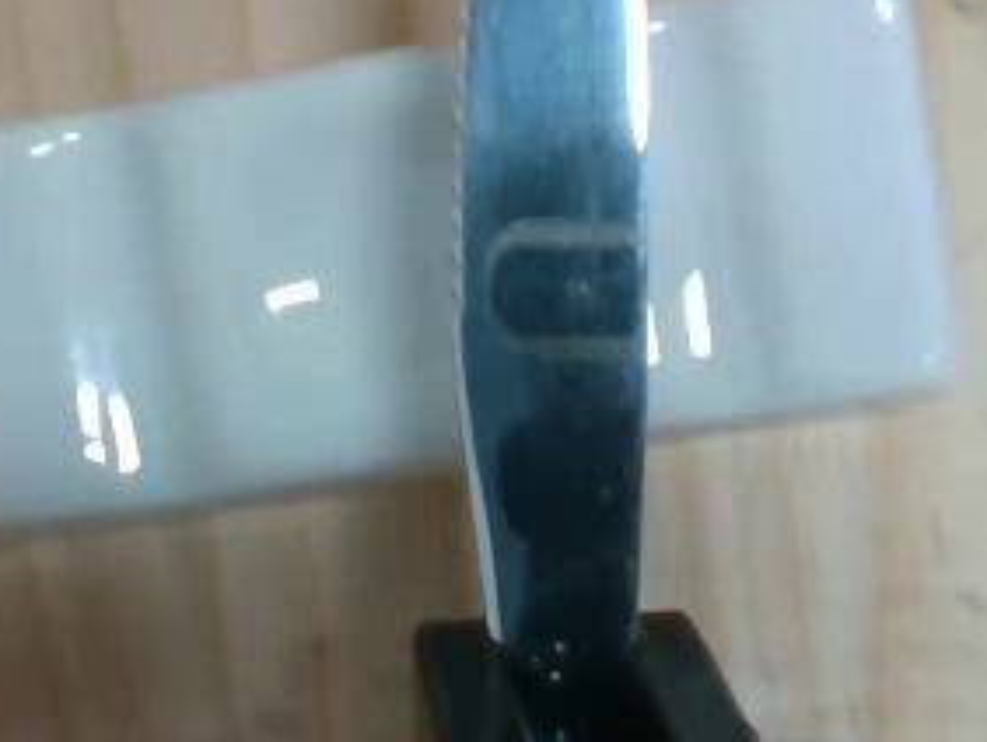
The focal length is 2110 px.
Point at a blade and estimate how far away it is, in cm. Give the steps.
Pixel: (558, 211)
Edge pixels: (460, 164), (642, 164)
Span in the image = 642 − 460 = 182 px
True span ≈ 1.5 cm
Distance = focal length × true span ÷ span in the image = 2110 × 1.5 ÷ 182 = 17.4 cm
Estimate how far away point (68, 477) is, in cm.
22.4
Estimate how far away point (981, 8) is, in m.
0.221
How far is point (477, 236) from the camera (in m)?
0.176
